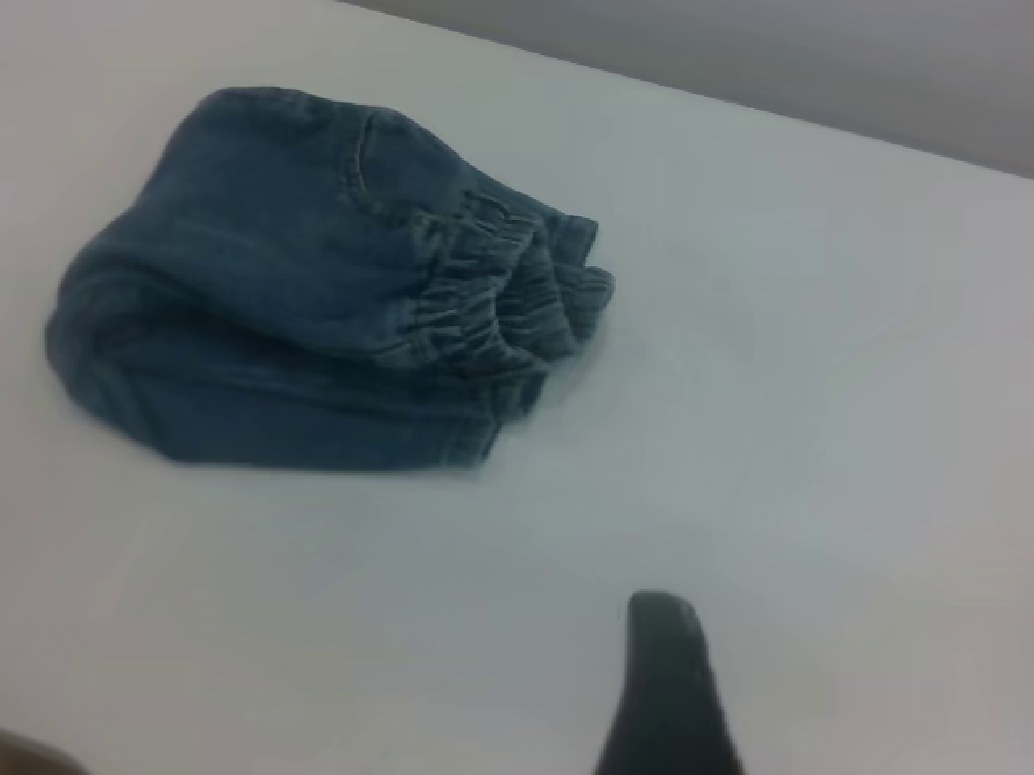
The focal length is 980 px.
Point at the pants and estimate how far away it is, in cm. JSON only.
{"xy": [277, 305], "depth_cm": 47.9}
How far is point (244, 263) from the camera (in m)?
0.495
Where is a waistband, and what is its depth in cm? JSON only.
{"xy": [501, 299], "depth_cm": 48.7}
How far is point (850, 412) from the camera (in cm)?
56.3
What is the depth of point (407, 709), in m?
0.430
